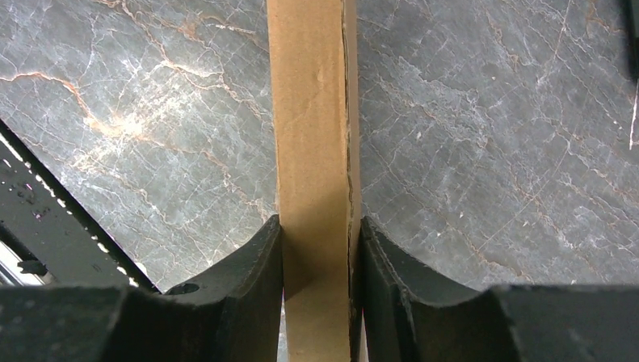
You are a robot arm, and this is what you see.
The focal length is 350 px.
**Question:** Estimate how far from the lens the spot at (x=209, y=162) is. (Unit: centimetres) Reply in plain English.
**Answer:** Estimated at 25.2 cm.

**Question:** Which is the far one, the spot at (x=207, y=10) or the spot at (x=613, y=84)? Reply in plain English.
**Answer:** The spot at (x=613, y=84) lies farther out.

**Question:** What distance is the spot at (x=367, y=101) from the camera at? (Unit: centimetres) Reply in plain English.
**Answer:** The depth is 25.8 cm.

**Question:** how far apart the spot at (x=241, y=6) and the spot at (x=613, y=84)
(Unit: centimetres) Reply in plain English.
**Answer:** approx 29.9 cm

